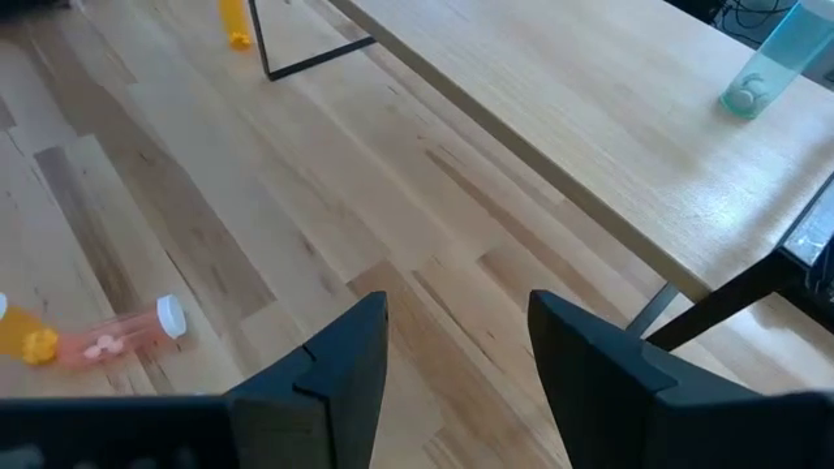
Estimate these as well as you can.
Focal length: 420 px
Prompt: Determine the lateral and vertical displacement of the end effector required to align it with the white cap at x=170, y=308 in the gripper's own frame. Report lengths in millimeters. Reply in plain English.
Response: The in-plane displacement from the gripper axis to the white cap at x=170, y=308 amounts to 168 millimeters left and 77 millimeters down.

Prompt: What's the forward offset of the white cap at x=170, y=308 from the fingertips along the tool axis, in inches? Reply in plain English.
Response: The along-axis distance from the fingertips to the white cap at x=170, y=308 works out to 5.1 inches.

